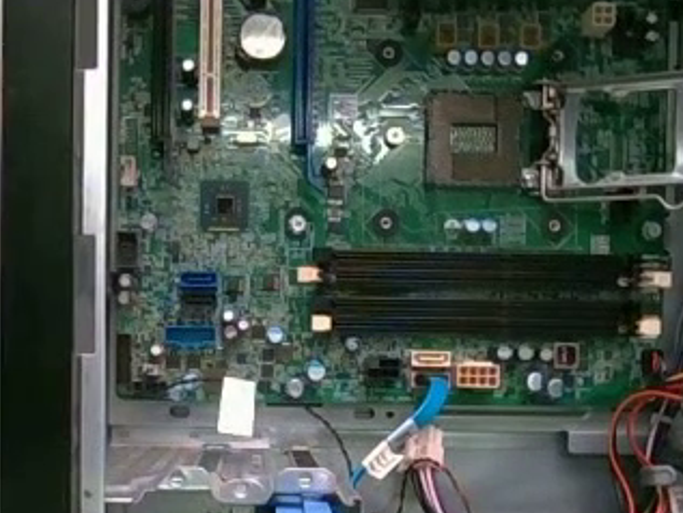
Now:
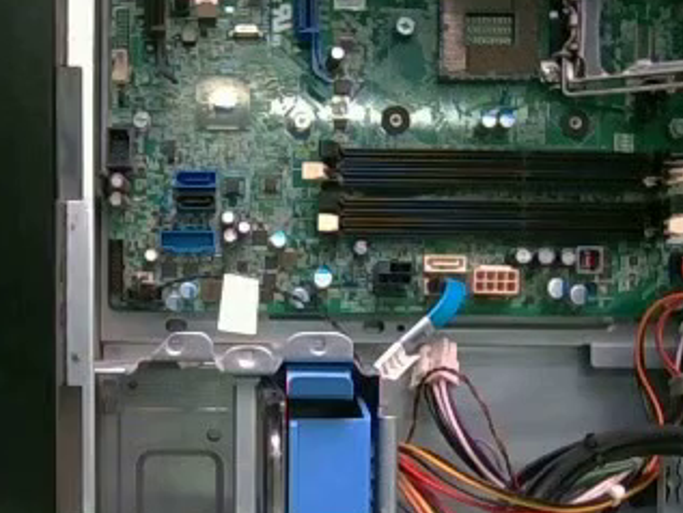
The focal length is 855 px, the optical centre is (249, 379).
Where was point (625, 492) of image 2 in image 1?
out of view
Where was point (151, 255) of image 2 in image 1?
[157, 349]
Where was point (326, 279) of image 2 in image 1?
[319, 372]
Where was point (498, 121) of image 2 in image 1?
[482, 225]
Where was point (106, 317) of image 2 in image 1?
[114, 405]
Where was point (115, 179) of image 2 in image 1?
[123, 279]
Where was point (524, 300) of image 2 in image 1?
[505, 391]
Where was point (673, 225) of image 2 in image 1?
[643, 326]
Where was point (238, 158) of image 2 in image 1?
[238, 257]
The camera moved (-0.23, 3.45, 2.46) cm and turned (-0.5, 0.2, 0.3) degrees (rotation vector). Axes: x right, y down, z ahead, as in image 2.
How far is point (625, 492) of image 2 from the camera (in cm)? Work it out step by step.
Same point in image 1: out of view, so can't triangulate
Estimated depth ≈ 31.9 cm
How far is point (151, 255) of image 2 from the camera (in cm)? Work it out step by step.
Same point in image 1: (157, 349)
Lens distortion: small
Without the rotation = (157, 349) rotated by (0.5, -0.2, -0.3) degrees = (154, 342)
Shift in y = 342 - 255 = 87 px
Pixels from centre = 342 - 379 = -37 px
Depth = (focal length × move down - pixels from centre × move ahead) / shift = (855 × 3.45 - (-37) × 2.46) / 87 = (2949.75 - (-91.02)) / 87 = 3040.77 / 87 = 35.0 cm
